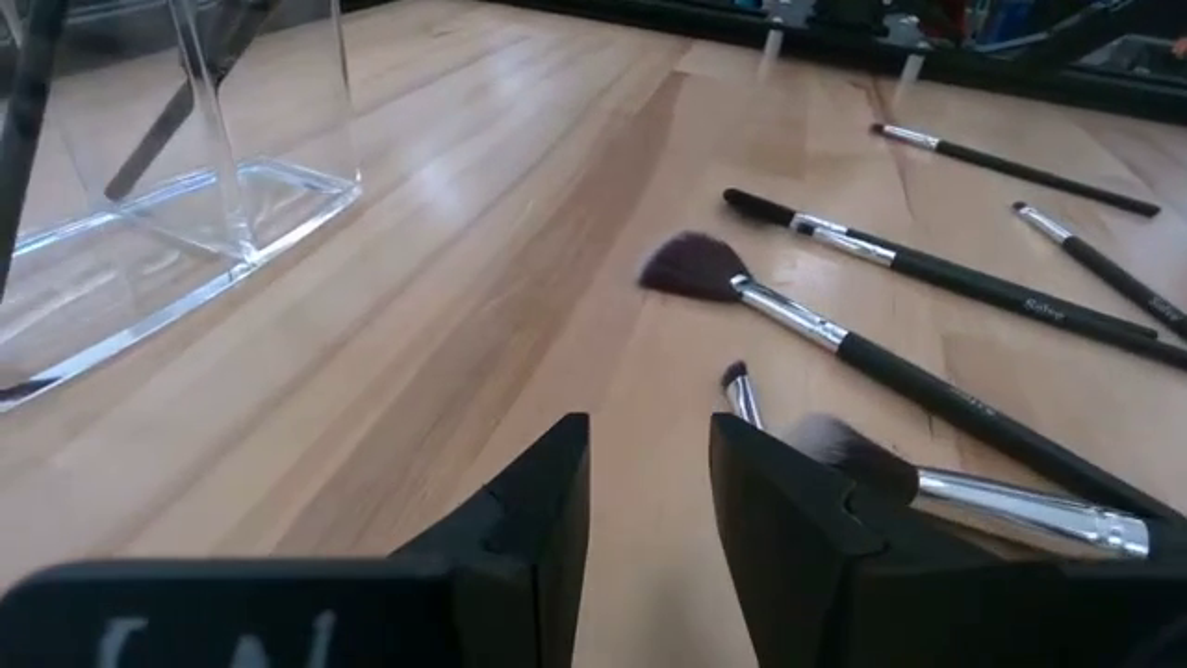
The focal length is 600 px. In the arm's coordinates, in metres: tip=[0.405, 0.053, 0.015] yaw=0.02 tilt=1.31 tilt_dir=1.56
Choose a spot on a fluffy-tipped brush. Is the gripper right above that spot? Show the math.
Fluffy-tipped brush: pixel (1061, 526)
Going straight down, the gripper lands at: (634, 528)
Gap right in the picture ≈ 0.089 m
Gap up in the picture ≈ 0.000 m
Picture right, in the arm's axes = (cos(yaw), sin(yaw)) = (cos(0.02), sin(0.02)) = (1.000, 0.020)
Picture up, in the arm's axes = (-sin(yaw), cos(yaw)) = (-0.020, 1.000)
Move = gap right × picture right + gap up × picture up = 0.089 × (1.000, 0.020) + 0.000 × (-0.020, 1.000) = (0.089, 0.002) m
Goal = tip + move = (0.405, 0.053) + (0.089, 0.002) = (0.494, 0.055) m
Length of the move = √(0.089² + 0.002²) = 0.089 m
Lined up (within 0.02 m)? 0.089 ≥ 0.02, so no
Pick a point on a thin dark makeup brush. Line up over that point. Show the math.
Thin dark makeup brush: pixel (694, 268)
Going straight down, the gripper lands at: (634, 528)
Gap right in the picture ≈ 0.023 m
Gap up in the picture ≈ 0.098 m
Picture right, in the arm's axes = (cos(yaw), sin(yaw)) = (cos(0.02), sin(0.02)) = (1.000, 0.020)
Picture up, in the arm's axes = (-sin(yaw), cos(yaw)) = (-0.020, 1.000)
Move = gap right × picture right + gap up × picture up = 0.023 × (1.000, 0.020) + 0.098 × (-0.020, 1.000) = (0.021, 0.098) m
Goal = tip + move = (0.405, 0.053) + (0.021, 0.098) = (0.426, 0.151) m
Length of the move = √(0.021² + 0.098²) = 0.100 m
Lined up already (within 0.02 m)? 0.100 ≥ 0.02, so no
